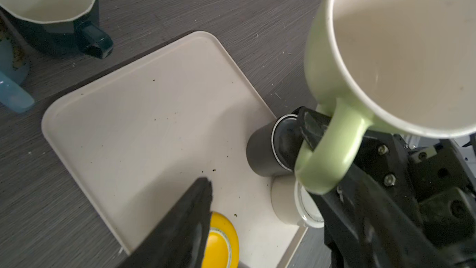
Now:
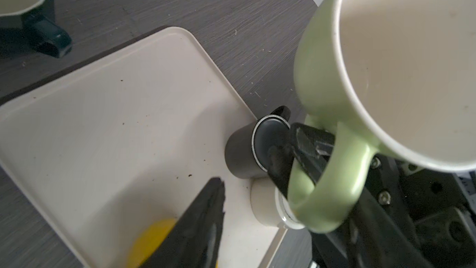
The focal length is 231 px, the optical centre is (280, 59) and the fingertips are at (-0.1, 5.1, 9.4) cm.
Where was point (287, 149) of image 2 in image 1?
[297, 132]
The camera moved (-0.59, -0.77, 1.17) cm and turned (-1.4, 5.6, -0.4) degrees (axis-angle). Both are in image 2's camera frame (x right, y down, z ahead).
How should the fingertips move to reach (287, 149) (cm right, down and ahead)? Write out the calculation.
Match in image 1: (297, 132)
Lens distortion: small
Without the rotation = (297, 132) rotated by (1.4, -5.6, 0.4) degrees = (274, 126)
Shift in y = 126 - 149 = -23 px
Pixels from centre = 126 - 59 = 67 px
Depth = (focal length * move down - pixels from centre * move ahead) / shift = (231 * (-0.77) - 67 * 1.17) / (-23) = (-177.87 - 78.39) / (-23) = -256.26 / (-23) = 11.1 cm
Right of the camera ≈ 0.3 cm
Down from the camera ≈ 4.1 cm
From the fingertips = (right, down, depth) - fingertips = (0.3, 4.1, 11.1) - (-0.1, 5.1, 9.4) = (0.4, -1.0, 1.7) cm
Between the fingers? no
